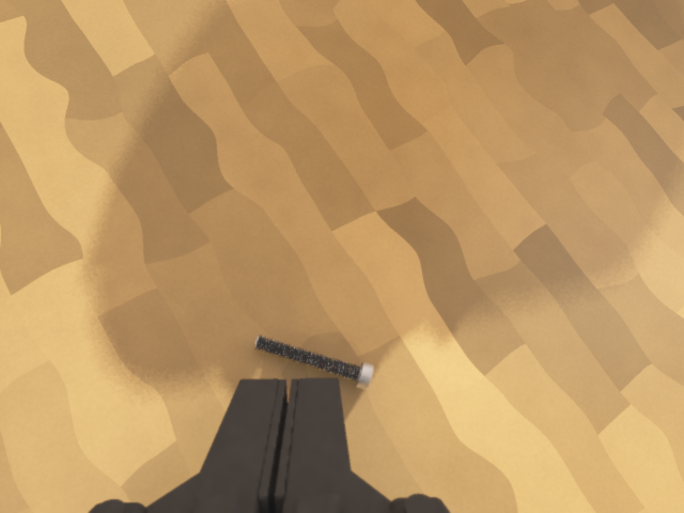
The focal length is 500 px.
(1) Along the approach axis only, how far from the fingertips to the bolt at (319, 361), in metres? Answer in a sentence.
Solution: The approach-axis offset between the TCP and the bolt at (319, 361) is 0.011m.
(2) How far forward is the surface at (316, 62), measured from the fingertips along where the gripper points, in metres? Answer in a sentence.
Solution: The forward distance from the fingertips along the tool axis to the surface at (316, 62) is 0.078m.
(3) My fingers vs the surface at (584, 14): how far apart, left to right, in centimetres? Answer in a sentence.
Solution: With respect to the gripper tips, the lateral displacement of the surface at (584, 14) is 10.1cm to the right.
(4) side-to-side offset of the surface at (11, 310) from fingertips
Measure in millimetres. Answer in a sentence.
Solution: Taken left-right from the claw, the surface at (11, 310) is located 65mm to the left.
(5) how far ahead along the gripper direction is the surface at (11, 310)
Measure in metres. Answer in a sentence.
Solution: Only counting the approach direction, the surface at (11, 310) is forward of the fingertip plane by 0.015m.
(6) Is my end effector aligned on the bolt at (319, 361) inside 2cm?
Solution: yes
